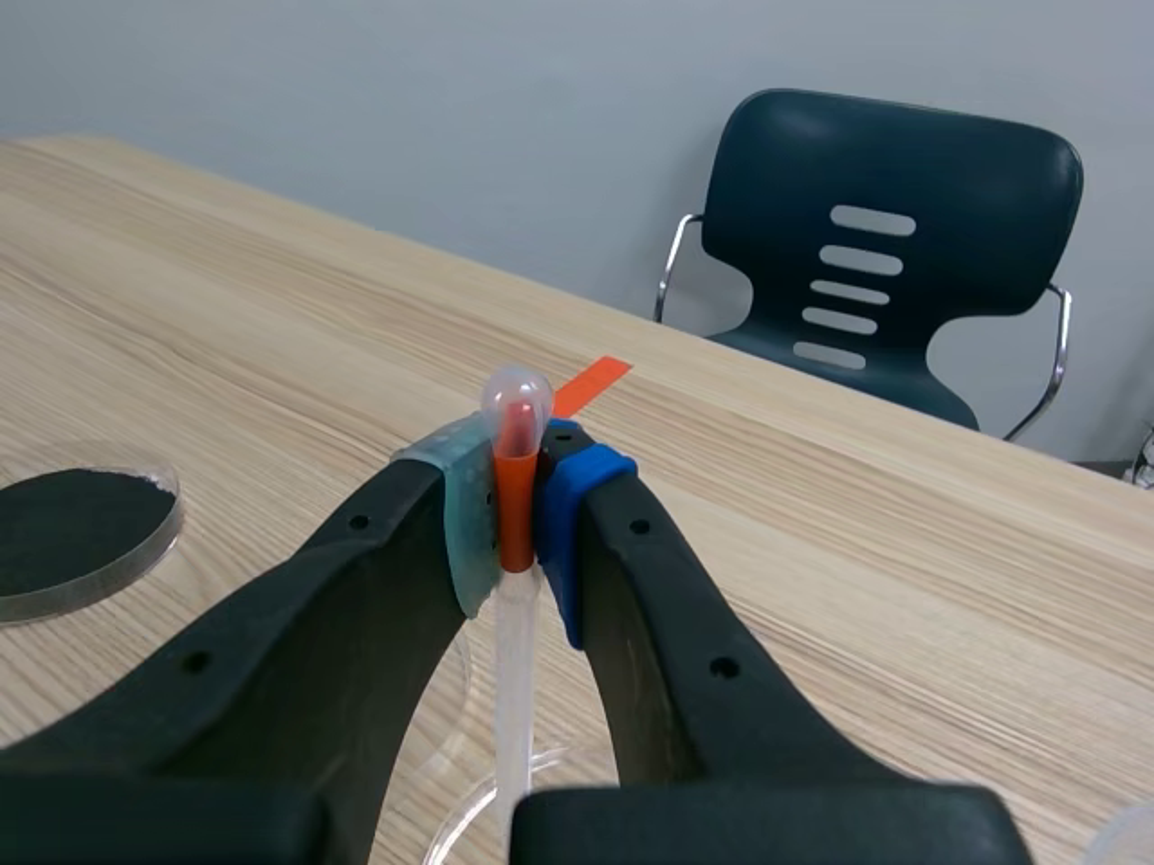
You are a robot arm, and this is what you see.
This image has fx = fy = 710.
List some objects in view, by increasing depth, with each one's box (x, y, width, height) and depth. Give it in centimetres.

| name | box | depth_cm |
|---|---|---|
| petri dish | [422, 748, 196, 117] | 19.2 |
| petri dish | [382, 633, 90, 178] | 21.5 |
| petri dish | [0, 442, 184, 183] | 26.7 |
| dark green chair | [655, 90, 427, 350] | 90.3 |

